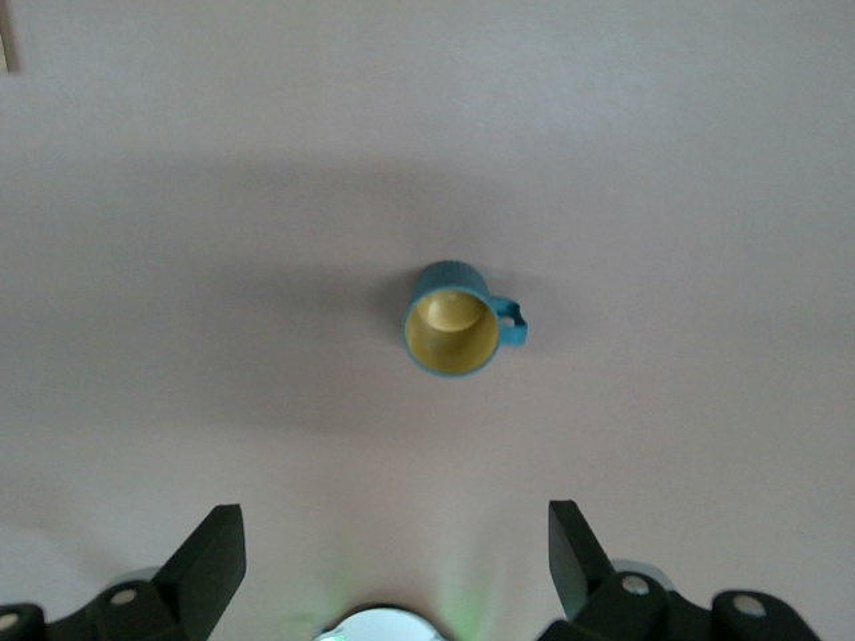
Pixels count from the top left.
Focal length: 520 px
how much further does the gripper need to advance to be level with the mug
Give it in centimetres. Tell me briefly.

Approx. 35.9 centimetres.

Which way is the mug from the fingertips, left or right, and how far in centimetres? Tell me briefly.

Maybe 4.0 centimetres to the right.

